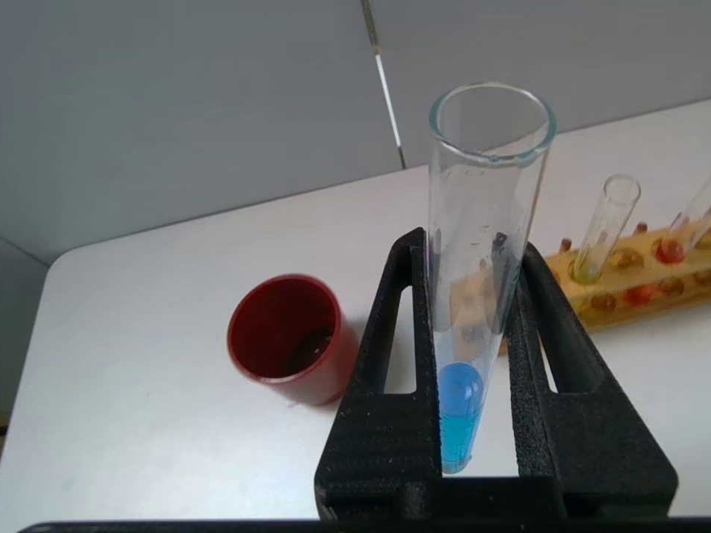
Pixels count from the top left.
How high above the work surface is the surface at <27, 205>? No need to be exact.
7 cm
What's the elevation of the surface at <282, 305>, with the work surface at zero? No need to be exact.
7 cm
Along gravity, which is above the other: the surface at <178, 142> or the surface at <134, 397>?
the surface at <178, 142>
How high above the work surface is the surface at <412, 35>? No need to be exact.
16 cm
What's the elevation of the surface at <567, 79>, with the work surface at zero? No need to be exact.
7 cm
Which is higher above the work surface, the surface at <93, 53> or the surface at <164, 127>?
the surface at <93, 53>
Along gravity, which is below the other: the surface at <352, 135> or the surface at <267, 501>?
the surface at <267, 501>
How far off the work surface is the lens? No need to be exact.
39 cm
